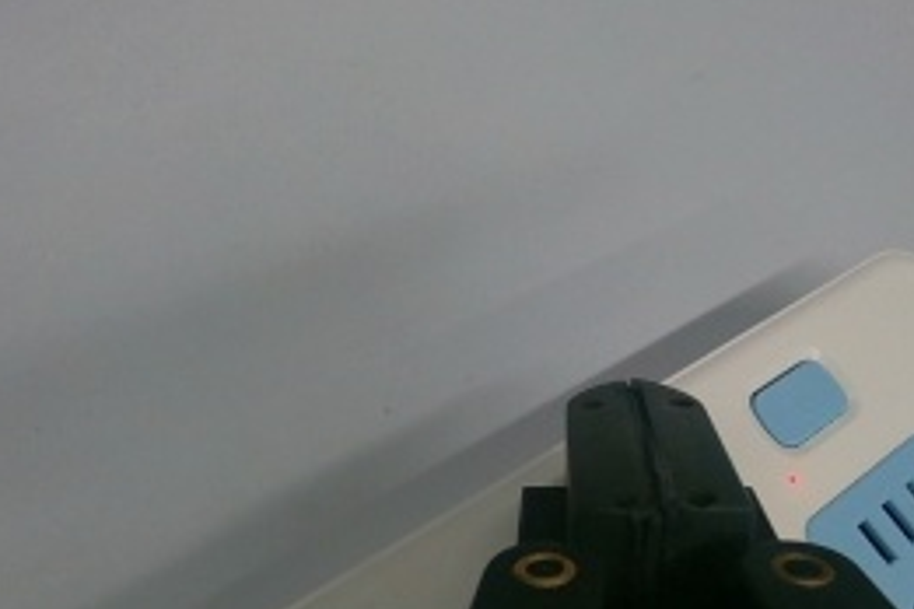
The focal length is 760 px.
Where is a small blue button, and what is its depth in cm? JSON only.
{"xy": [803, 400], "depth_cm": 12.9}
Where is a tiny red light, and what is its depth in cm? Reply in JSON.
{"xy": [793, 481], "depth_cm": 12.2}
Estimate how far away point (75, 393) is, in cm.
13.1
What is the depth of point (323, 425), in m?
0.139
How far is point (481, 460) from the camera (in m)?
0.143
